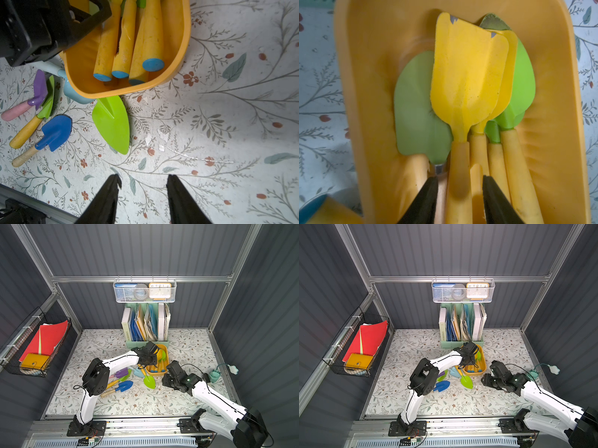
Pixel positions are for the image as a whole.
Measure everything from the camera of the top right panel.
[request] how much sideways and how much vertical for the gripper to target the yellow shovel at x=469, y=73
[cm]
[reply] right: 1.0 centimetres / up: 6.6 centimetres
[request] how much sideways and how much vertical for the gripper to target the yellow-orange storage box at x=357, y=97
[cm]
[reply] left: 5.2 centimetres / up: 6.5 centimetres
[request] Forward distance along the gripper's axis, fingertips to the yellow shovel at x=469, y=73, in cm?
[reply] roughly 4.9 centimetres
